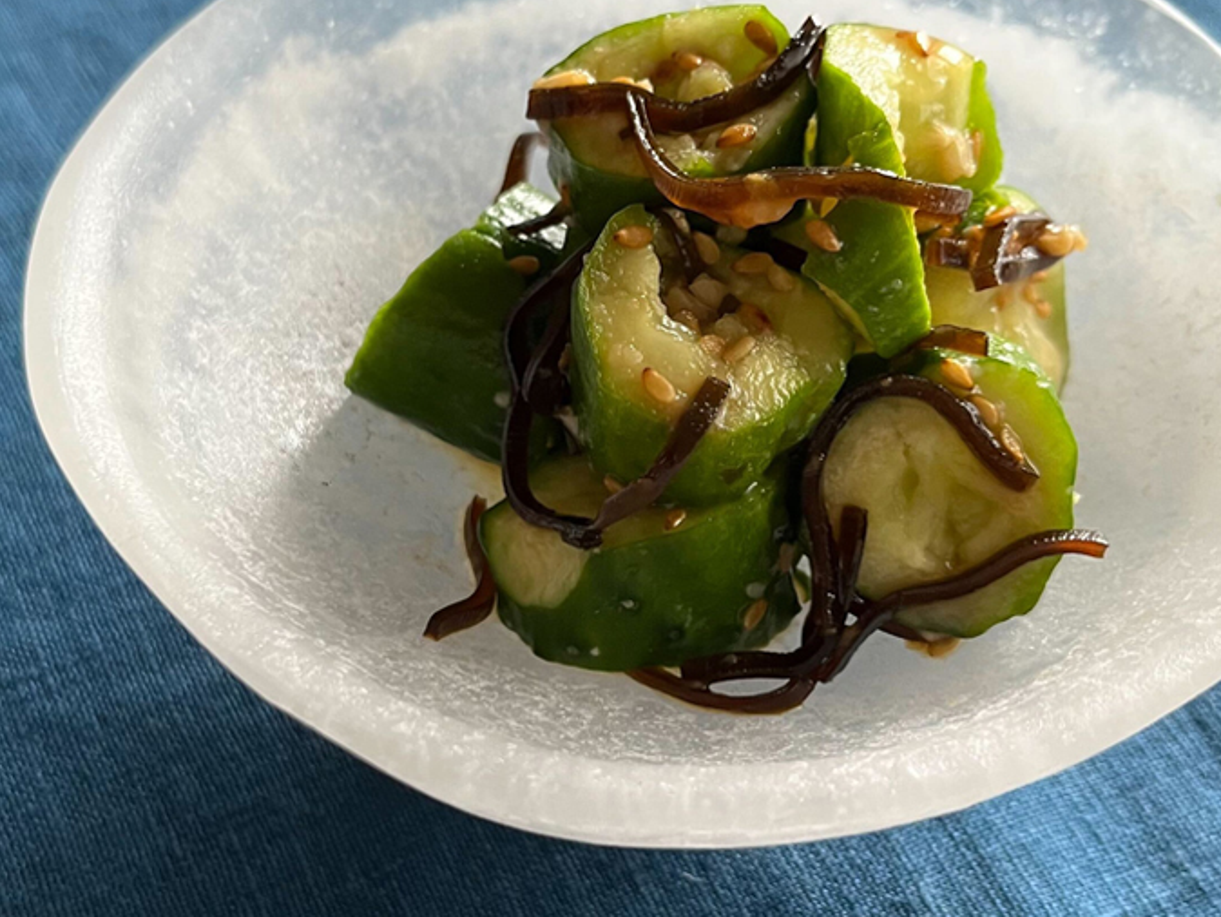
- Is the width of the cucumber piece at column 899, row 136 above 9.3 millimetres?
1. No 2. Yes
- 2. Yes
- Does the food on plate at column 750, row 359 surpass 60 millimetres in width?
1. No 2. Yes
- 2. Yes
